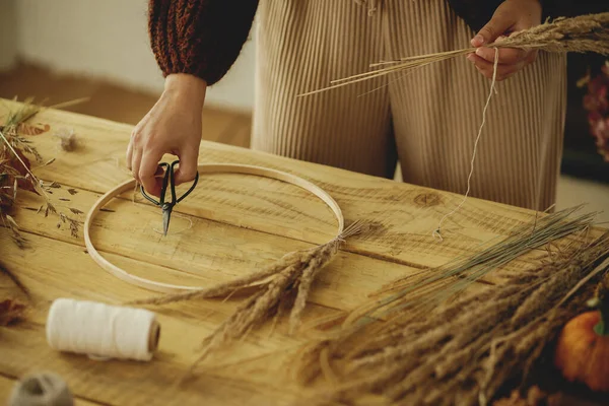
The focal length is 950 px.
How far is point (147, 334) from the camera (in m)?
0.939
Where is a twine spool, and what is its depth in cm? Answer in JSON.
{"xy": [102, 330], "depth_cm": 94.0}
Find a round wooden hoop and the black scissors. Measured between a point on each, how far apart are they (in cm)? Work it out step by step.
Round wooden hoop: at (202, 170), depth ≈ 126.7 cm
Black scissors: at (162, 194), depth ≈ 113.4 cm
Difference in the image plane ≈ 4.7 cm
Depth difference = 126.7 − 113.4 = 13.3 cm
Straight-line distance = √(difference in the image plane² + depth difference²) = √(4.7² + 13.3²) = 14.1 cm
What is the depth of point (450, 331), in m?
0.949
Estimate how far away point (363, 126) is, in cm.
142.5
